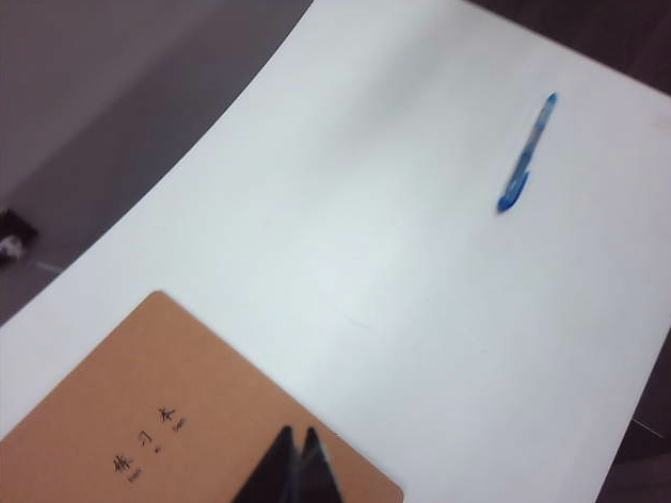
1. Seen from the camera, which is farther off, the notebook located at (154, 401) or the pen located at (526, 153)?
the pen
2. Tell me whether pixel (334, 101) is closer to the camera than pixel (125, 327).
no
3. Compute the depth of pixel (291, 140) in camera coordinates.
47.0cm
4. Which is farther away in this picture, pixel (618, 109) or pixel (114, 58)?
pixel (114, 58)
5. I need the actual distance from the notebook located at (154, 401) to the pen located at (526, 153), not the on-screen one.
39.0cm
